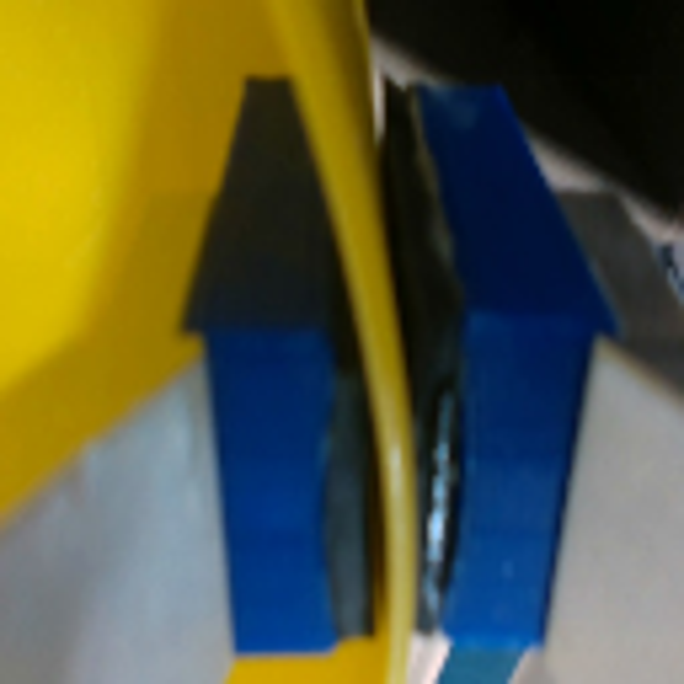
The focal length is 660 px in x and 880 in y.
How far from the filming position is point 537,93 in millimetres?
703

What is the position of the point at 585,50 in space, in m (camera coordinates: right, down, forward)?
(0.252, -0.226, 0.693)

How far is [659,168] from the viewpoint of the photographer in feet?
2.49

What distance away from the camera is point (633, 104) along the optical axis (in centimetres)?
72.3

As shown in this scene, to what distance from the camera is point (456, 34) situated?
0.67 metres

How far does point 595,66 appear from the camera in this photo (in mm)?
701

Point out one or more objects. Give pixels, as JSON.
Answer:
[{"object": "yellow bowl", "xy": [109, 243]}]

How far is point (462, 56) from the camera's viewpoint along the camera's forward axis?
2.216 feet

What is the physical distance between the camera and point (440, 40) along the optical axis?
0.67 metres

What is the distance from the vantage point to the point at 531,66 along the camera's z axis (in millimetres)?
691
